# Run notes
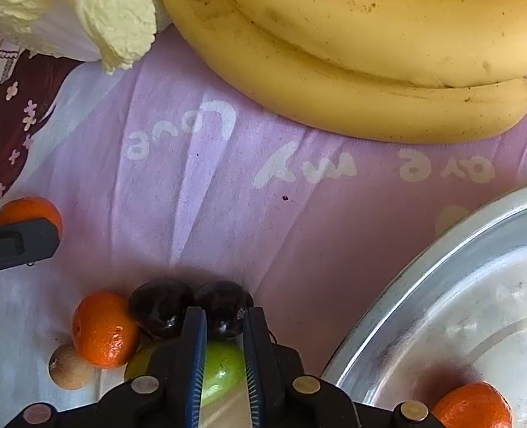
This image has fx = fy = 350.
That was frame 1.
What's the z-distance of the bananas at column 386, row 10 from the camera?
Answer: Approx. 98 mm
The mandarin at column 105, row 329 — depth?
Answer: Approx. 152 mm
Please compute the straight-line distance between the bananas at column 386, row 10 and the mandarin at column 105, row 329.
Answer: Approx. 180 mm
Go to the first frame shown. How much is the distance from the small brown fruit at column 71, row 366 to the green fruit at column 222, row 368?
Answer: Approx. 92 mm
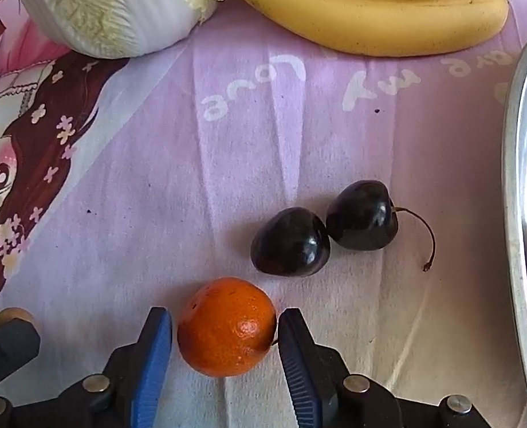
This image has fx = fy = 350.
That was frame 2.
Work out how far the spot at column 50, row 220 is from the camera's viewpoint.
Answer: Approx. 176 mm
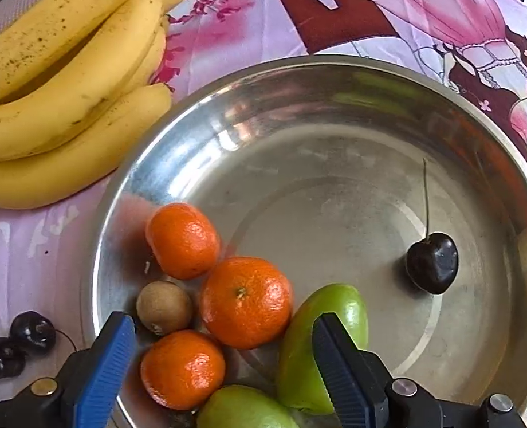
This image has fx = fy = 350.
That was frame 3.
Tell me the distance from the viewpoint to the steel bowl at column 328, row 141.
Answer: Approx. 213 mm
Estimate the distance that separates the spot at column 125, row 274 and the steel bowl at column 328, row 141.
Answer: Approx. 142 mm
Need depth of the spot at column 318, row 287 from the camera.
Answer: Approx. 182 mm
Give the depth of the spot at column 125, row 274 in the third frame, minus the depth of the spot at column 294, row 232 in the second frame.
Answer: 42 mm
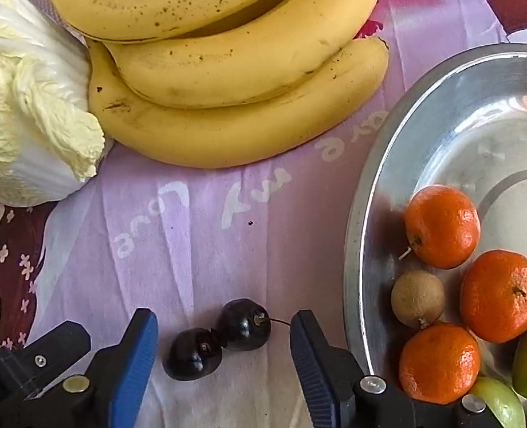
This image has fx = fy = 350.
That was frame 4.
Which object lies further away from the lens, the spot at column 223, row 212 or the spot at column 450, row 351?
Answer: The spot at column 223, row 212
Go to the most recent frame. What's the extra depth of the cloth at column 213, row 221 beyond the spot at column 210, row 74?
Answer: Approx. 45 mm
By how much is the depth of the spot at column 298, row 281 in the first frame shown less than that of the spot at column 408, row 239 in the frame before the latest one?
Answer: 27 mm
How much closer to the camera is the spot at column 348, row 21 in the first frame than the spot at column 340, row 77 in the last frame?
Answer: 84 mm
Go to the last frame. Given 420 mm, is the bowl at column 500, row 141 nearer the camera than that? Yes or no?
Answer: Yes
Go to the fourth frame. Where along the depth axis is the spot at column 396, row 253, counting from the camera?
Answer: Approx. 166 mm
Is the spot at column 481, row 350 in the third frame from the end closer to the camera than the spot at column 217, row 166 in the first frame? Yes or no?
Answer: Yes
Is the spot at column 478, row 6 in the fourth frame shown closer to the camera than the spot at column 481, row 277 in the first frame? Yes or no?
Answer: No
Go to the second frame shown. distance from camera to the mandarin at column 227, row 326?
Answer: Approx. 113 mm
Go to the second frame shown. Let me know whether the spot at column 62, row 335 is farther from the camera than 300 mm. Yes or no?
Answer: No
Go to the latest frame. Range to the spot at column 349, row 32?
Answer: Approx. 161 mm
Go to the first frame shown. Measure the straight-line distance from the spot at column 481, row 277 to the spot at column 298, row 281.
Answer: Approx. 89 mm
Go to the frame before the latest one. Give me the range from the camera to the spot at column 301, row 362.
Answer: Approx. 137 mm
